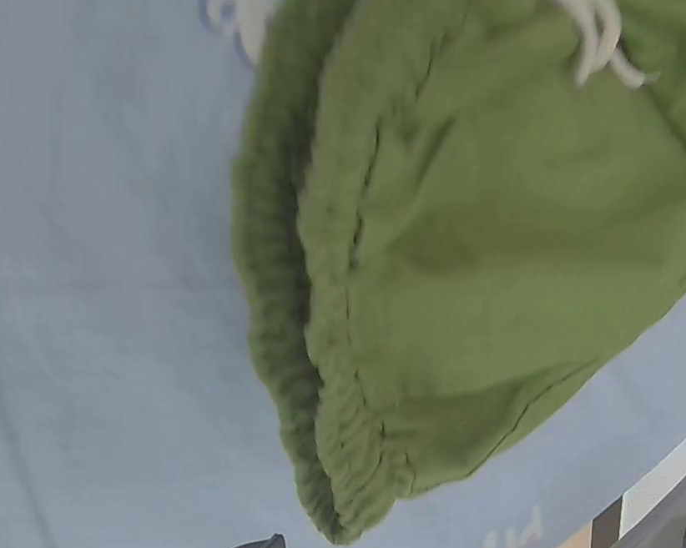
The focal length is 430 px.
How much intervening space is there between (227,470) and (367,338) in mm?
63

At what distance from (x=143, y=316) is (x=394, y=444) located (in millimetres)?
88

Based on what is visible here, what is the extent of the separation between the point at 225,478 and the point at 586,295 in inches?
6.69

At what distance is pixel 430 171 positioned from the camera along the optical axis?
0.16 metres

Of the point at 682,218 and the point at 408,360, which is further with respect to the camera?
the point at 682,218

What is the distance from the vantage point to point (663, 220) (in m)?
0.23

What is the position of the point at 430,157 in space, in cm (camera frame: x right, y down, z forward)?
(3.1, -4.4, 15.9)

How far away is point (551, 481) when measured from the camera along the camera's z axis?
204 millimetres

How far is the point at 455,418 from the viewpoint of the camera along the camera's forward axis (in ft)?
0.51

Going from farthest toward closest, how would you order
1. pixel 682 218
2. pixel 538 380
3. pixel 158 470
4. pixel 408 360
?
pixel 682 218
pixel 538 380
pixel 408 360
pixel 158 470

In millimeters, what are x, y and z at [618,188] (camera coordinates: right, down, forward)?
(160, -56, 222)

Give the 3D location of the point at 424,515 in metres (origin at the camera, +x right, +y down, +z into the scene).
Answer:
(0.030, 0.102, 0.165)

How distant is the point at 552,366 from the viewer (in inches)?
7.06

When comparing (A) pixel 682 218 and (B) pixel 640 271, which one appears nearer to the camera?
(B) pixel 640 271

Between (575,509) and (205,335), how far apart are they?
234 millimetres

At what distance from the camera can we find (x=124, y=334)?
12.6 cm

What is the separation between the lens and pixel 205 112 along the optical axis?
0.14 metres

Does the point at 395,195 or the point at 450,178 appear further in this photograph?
the point at 450,178

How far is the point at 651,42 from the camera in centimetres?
20.6

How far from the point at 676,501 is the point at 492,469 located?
0.26m

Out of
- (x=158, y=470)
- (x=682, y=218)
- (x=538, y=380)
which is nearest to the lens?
(x=158, y=470)

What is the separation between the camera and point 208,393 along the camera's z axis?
0.14 m

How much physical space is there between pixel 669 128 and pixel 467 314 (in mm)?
266
